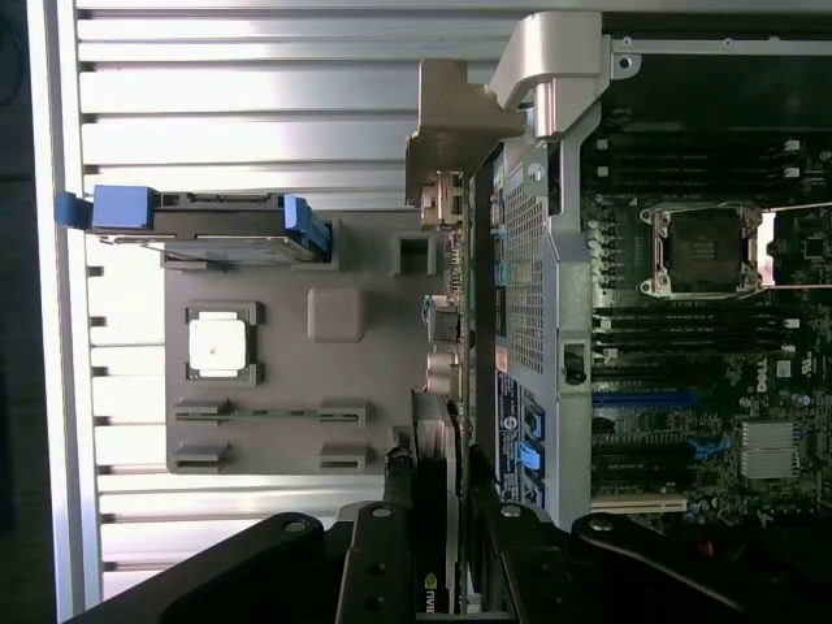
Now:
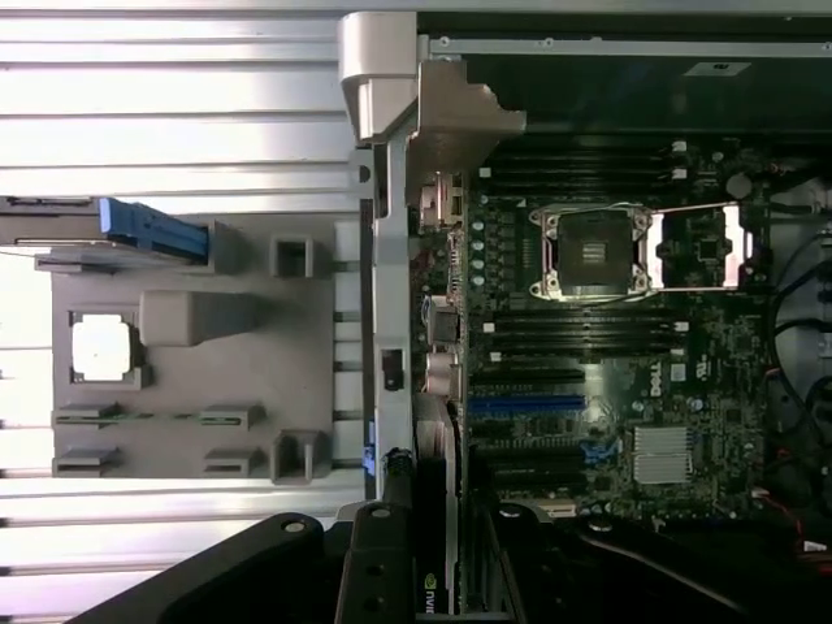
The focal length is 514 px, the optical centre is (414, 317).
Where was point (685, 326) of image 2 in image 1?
[796, 323]
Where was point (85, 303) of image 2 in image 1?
[199, 300]
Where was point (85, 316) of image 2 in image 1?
[201, 313]
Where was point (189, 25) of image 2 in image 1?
[301, 24]
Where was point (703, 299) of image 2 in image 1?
[809, 297]
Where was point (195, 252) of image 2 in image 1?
[323, 249]
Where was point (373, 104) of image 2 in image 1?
[556, 103]
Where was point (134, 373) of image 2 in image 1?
[249, 370]
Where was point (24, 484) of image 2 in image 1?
[129, 480]
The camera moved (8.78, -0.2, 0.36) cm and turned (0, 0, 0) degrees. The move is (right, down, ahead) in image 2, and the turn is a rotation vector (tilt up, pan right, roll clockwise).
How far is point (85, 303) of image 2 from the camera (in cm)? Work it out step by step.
In image 1: (199, 300)
Lens distortion: small
With the camera's turn undone = (199, 300) rotated by (0, 0, 0) degrees = (199, 300)
Shift in x = 199 - 85 = 114 px
Pixels from centre = 199 - 414 = -215 px
Depth = (focal length · move right - pixels from centre · move ahead) / shift = (514 · 8.78 - (-215) · 0.36) / 114 = (4512.92 - (-77.4)) / 114 = 4590.32 / 114 = 40.3 cm
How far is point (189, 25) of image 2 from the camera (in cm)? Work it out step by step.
In image 1: (301, 24)
Lens distortion: small
With the camera's turn undone = (301, 24) rotated by (0, 0, 0) degrees = (301, 24)
Shift in x = 301 - 189 = 112 px
Pixels from centre = 301 - 414 = -113 px
Depth = (focal length · move right - pixels from centre · move ahead) / shift = (514 · 8.78 - (-113) · 0.36) / 112 = (4512.92 - (-40.68)) / 112 = 4553.6 / 112 = 40.7 cm
